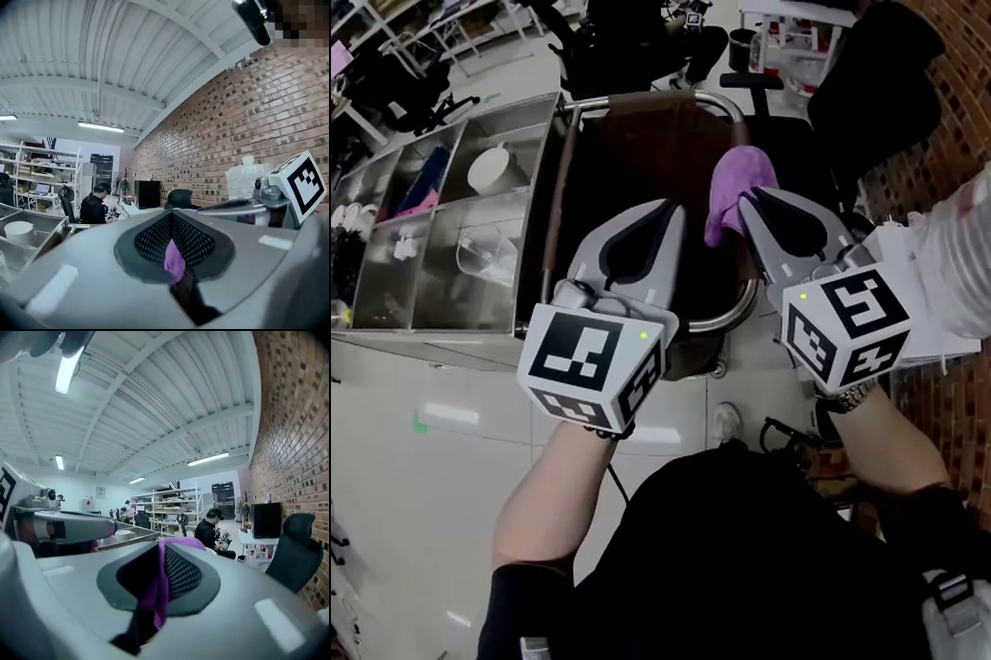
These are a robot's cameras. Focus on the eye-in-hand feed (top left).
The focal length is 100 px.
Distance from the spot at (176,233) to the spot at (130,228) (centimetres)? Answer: Straight line: 5.1 cm.
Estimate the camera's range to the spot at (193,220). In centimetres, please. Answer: That's 7.5 cm.
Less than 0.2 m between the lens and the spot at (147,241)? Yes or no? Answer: Yes
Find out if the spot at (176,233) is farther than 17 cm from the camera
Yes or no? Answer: No
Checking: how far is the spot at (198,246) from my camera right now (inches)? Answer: The depth is 2.4 in.
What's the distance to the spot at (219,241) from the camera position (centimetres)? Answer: It's roughly 4.8 cm from the lens.
